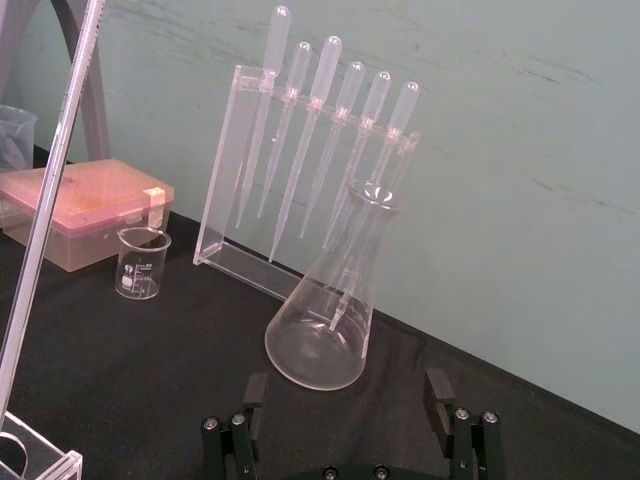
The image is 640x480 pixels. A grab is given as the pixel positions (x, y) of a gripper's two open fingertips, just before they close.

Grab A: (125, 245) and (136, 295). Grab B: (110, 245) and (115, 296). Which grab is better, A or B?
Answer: A

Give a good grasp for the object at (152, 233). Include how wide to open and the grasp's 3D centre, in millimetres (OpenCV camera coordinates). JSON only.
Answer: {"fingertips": [[100, 264], [179, 271]], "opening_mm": 60, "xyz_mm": [-152, 18, 327]}

